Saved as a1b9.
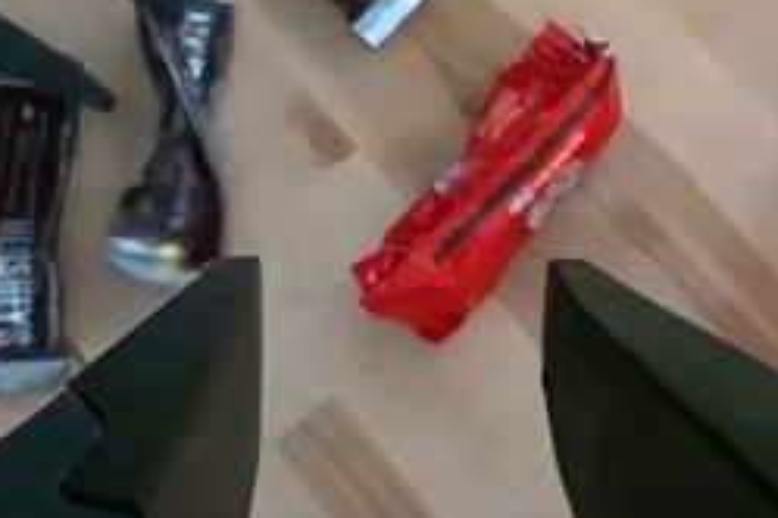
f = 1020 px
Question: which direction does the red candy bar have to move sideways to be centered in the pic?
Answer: Left

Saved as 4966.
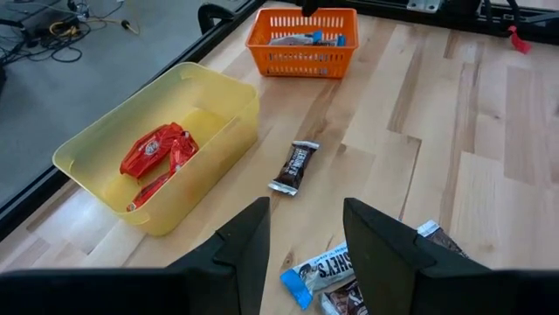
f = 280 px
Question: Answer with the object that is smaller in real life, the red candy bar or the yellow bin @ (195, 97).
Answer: The red candy bar

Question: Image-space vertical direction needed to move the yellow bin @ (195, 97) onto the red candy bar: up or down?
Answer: Down

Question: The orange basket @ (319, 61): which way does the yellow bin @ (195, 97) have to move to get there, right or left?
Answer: Right

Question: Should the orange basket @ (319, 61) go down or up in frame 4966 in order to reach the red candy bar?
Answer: Down

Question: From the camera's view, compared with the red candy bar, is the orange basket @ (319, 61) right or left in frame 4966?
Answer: Right

